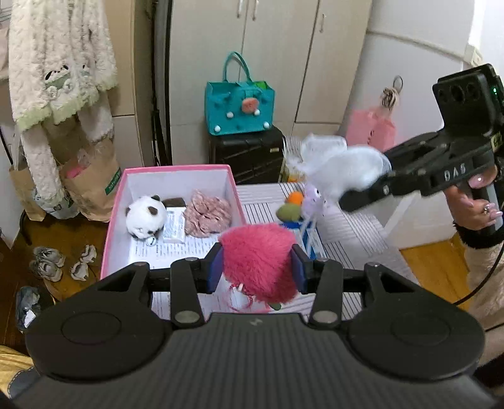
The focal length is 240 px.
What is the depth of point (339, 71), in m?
1.09
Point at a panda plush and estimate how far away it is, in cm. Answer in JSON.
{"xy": [146, 216], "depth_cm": 35.6}
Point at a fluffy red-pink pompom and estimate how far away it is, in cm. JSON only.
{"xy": [257, 261], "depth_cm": 14.0}
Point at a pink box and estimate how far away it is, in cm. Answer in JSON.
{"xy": [113, 213], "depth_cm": 30.3}
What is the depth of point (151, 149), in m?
1.31
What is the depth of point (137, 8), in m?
0.70
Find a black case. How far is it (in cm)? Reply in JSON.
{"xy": [249, 154], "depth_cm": 102.2}
